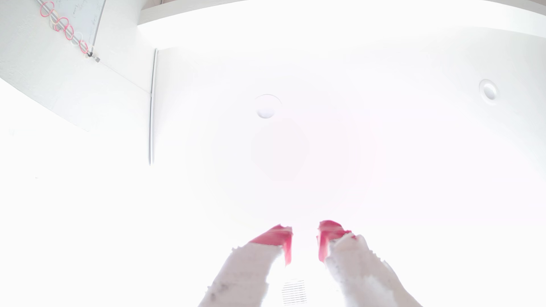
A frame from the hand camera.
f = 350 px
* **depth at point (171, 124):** 35 centimetres
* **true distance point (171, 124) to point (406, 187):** 25 centimetres
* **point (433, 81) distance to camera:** 33 centimetres
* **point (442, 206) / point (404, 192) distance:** 5 centimetres
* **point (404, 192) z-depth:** 33 centimetres
